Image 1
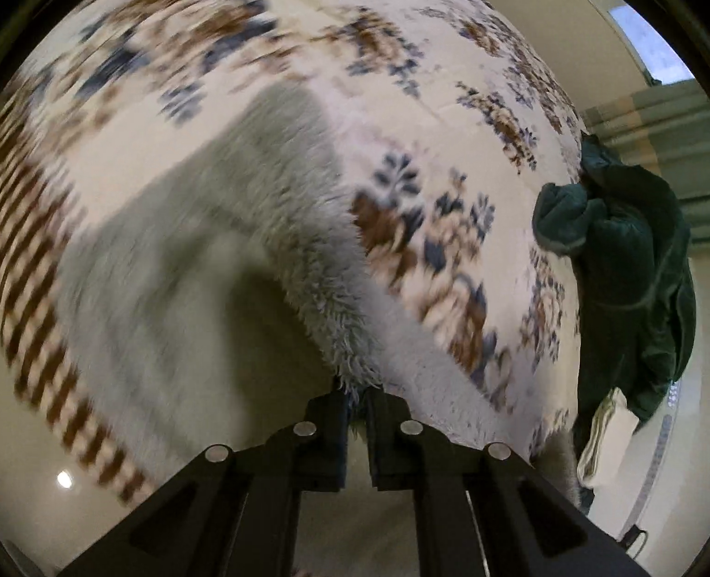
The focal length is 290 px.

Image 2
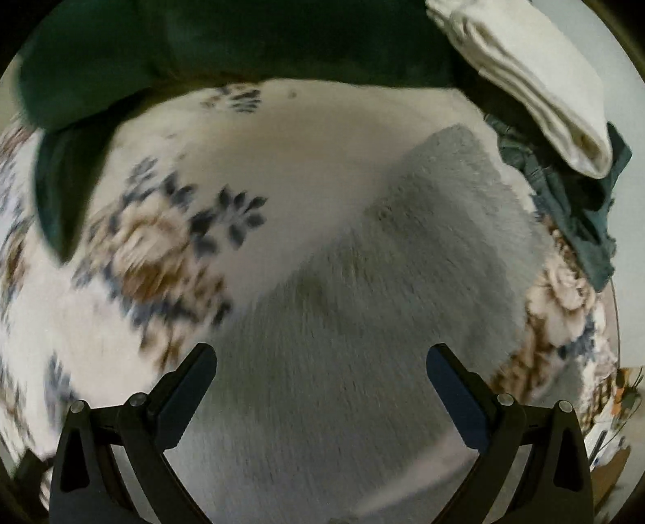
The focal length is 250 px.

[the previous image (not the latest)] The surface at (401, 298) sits 35.0 centimeters from the camera.
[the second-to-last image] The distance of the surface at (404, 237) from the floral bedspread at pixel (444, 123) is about 23.9 centimeters.
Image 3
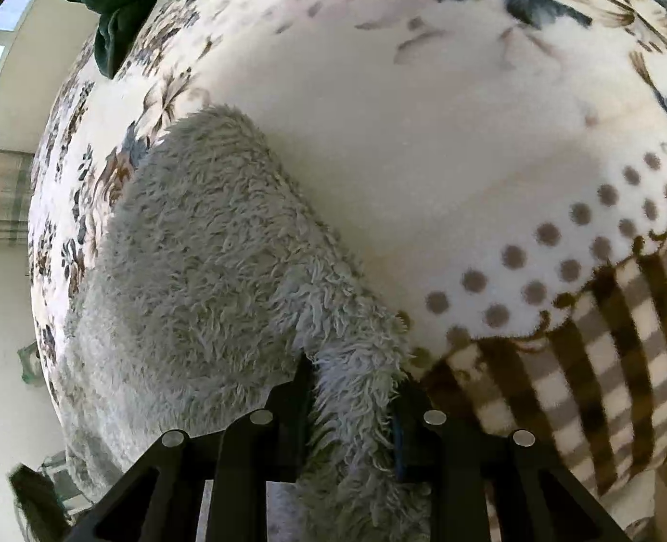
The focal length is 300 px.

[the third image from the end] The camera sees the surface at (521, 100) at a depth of 54.6 centimeters.
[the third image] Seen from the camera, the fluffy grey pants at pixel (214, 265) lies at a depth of 11.5 centimeters.
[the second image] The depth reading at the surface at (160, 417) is 6.1 centimeters.
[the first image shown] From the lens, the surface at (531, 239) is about 49.7 centimeters away.
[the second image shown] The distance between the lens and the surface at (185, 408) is 8.0 centimeters.
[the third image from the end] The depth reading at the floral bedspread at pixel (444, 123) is 40.5 centimeters.
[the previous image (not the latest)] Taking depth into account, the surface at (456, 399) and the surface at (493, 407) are 2.2 centimeters apart.
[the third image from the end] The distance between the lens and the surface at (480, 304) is 41.5 centimeters.
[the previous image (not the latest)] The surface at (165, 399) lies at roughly 6.9 centimeters from the camera.
